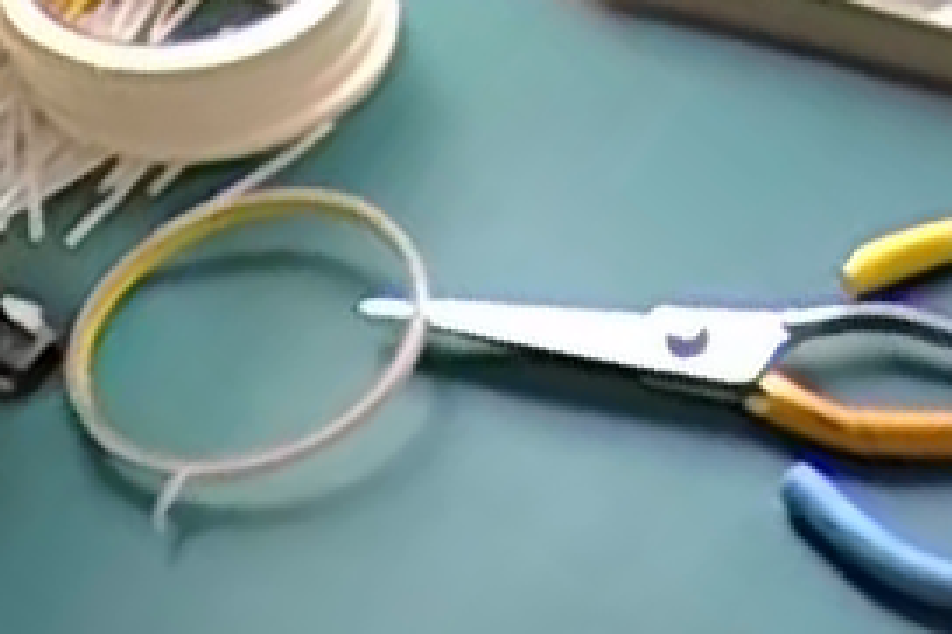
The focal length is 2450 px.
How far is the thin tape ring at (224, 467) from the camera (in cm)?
56.2
